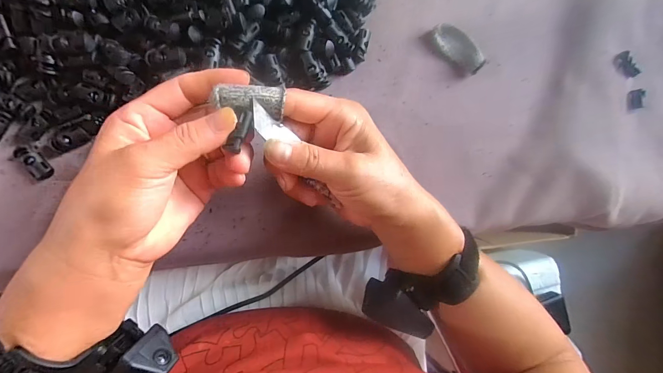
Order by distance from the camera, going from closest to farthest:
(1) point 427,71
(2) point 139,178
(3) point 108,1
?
(2) point 139,178, (3) point 108,1, (1) point 427,71

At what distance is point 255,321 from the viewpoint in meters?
0.284

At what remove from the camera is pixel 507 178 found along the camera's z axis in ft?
1.075

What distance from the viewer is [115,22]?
25.2cm

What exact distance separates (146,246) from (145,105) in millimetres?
86

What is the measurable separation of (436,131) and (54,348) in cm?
32.2

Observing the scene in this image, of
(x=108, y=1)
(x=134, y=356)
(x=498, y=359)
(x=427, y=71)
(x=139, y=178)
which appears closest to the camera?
(x=139, y=178)

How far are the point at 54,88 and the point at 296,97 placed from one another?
0.192 meters

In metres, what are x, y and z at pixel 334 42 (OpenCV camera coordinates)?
(0.003, -0.122, 0.284)

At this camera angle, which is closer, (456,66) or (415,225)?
(415,225)

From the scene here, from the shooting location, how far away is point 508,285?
0.912 feet

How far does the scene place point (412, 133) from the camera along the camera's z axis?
0.315 meters

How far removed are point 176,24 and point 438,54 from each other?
0.226m

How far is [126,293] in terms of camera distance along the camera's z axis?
0.675 ft

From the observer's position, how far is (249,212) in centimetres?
28.5

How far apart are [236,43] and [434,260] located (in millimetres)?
227

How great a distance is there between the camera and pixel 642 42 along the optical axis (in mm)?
347

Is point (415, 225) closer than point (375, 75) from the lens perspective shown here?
Yes

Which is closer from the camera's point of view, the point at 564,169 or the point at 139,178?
the point at 139,178

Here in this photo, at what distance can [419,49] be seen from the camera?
0.313 m

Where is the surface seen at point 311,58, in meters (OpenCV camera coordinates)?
(-0.017, -0.107, 0.280)

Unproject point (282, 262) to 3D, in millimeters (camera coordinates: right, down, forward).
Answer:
(-56, 87, 384)

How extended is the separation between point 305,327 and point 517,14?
35.3 centimetres
